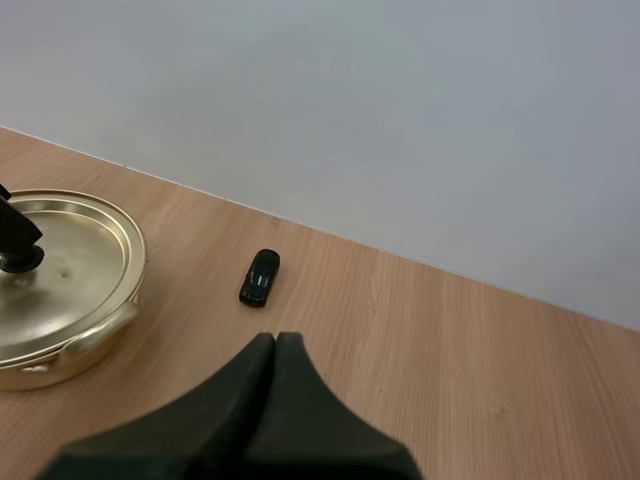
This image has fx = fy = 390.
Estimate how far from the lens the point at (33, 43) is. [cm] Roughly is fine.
41cm.

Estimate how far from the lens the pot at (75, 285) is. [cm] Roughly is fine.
28cm.

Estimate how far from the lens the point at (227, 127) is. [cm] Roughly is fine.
42cm.

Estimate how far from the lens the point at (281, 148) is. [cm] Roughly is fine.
42cm.

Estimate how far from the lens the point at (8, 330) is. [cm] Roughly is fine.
25cm.

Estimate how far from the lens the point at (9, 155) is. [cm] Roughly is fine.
47cm.

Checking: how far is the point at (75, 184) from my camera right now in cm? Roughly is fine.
46cm.

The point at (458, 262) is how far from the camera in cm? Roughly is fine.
47cm.

